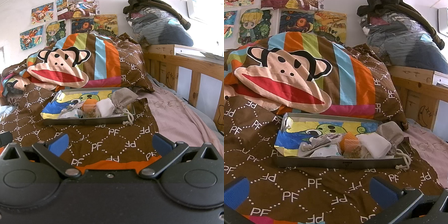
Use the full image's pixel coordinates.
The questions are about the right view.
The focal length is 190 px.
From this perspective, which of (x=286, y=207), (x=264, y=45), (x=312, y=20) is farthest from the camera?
(x=312, y=20)

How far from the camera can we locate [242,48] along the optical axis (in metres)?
0.689

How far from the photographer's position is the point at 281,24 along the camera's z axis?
53.11 inches

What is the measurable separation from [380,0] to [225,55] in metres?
1.138

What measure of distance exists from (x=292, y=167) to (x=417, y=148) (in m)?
0.430

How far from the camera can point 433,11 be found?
153.8 cm

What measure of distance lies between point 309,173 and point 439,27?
6.303 ft

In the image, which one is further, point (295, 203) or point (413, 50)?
point (413, 50)

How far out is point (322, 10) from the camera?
1.378 meters

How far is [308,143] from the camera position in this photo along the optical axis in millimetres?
542

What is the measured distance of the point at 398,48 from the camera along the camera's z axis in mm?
1148

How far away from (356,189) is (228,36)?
1.524 meters

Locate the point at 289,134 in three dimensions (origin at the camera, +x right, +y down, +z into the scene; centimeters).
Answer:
(-14.4, 6.9, 56.4)

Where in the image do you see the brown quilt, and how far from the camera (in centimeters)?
[262, 160], 42.9 centimeters

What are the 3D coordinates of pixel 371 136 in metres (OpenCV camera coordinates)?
(0.103, 0.068, 0.533)

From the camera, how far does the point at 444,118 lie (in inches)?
28.97

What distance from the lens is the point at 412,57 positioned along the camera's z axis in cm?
110.8

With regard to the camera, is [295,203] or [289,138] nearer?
[295,203]
